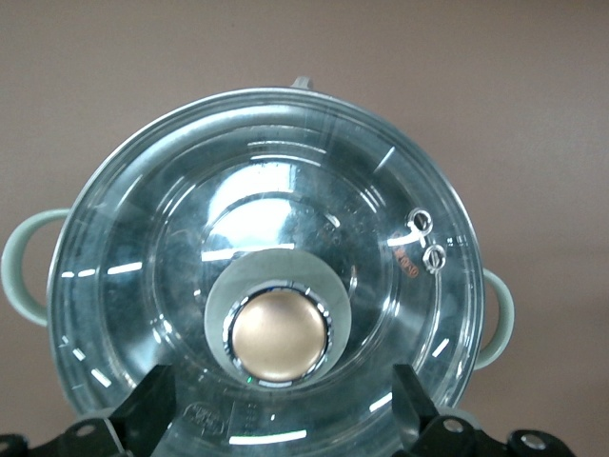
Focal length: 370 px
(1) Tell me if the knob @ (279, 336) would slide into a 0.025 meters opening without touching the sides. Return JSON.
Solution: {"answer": false}
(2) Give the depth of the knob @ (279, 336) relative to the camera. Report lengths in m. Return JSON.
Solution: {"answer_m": 0.15}
